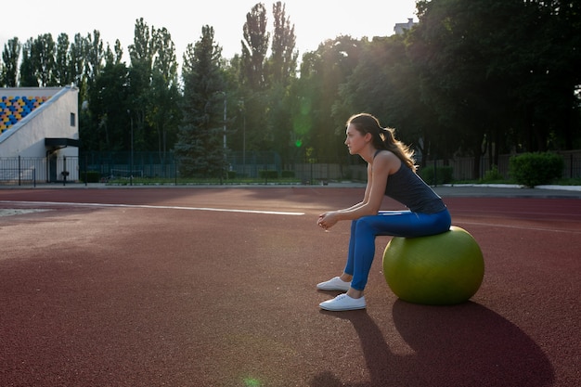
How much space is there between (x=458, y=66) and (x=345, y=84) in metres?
13.4

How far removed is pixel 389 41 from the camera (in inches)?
1663

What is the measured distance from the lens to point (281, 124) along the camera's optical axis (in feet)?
216

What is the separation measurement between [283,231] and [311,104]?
50494 mm

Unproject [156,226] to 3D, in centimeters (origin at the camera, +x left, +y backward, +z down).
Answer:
(289, -1067, 72)

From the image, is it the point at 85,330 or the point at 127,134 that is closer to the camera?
the point at 85,330

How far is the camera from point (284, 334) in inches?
148

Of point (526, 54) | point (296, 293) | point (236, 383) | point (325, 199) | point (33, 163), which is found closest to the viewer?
point (236, 383)

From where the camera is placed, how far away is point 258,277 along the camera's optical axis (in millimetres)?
5750

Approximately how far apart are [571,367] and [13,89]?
48241 millimetres

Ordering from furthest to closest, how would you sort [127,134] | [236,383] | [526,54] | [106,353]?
[127,134] > [526,54] > [106,353] > [236,383]

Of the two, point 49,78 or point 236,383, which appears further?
point 49,78

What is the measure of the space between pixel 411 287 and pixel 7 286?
14.0 ft

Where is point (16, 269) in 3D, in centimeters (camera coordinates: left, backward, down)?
(347, -625, 96)

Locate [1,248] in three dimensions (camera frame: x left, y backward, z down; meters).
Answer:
(4.64, -7.94, 0.88)

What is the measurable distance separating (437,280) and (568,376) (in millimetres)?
1444

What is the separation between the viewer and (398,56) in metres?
40.9

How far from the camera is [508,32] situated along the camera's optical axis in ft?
96.9

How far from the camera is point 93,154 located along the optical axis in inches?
1800

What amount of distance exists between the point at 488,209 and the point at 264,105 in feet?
163

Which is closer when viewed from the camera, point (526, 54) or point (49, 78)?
point (526, 54)

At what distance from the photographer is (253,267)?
6344 millimetres

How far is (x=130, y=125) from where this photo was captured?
6406 cm
